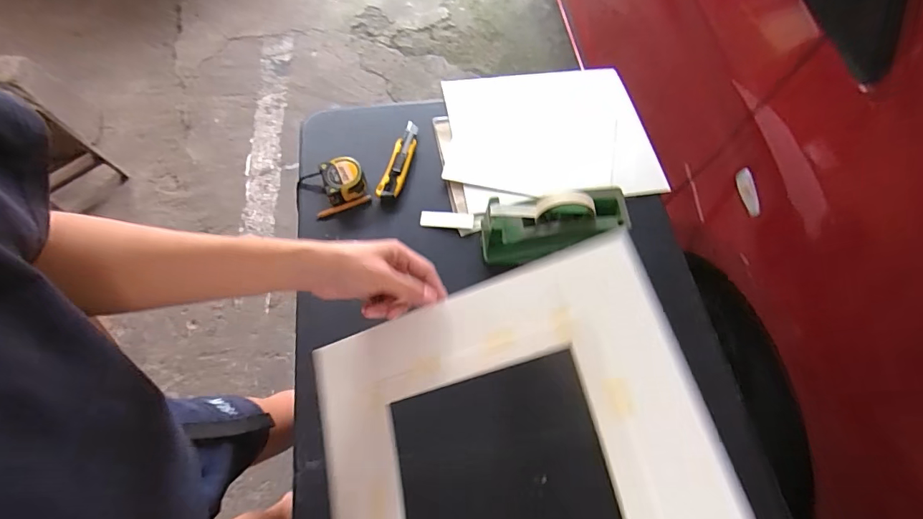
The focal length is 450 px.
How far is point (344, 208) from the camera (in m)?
0.721
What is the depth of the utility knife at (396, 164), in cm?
75.9
